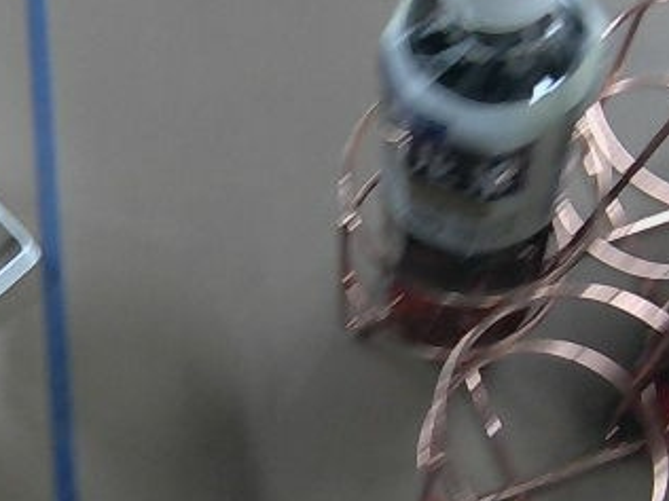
nearer of the spot at column 445, row 491 and the spot at column 125, row 106: The spot at column 445, row 491.
straight-line distance the spot at column 102, row 326 to the spot at column 445, row 491: 16.3 centimetres.
3D dist the spot at column 625, row 210 to the spot at column 125, row 106: 23.6 centimetres.
the spot at column 102, row 326 distance from viewpoint: 42.8 centimetres.
the spot at column 350, row 275 distance from the spot at column 621, row 322: 11.8 centimetres.
range to the spot at column 621, row 322: 42.6 centimetres.
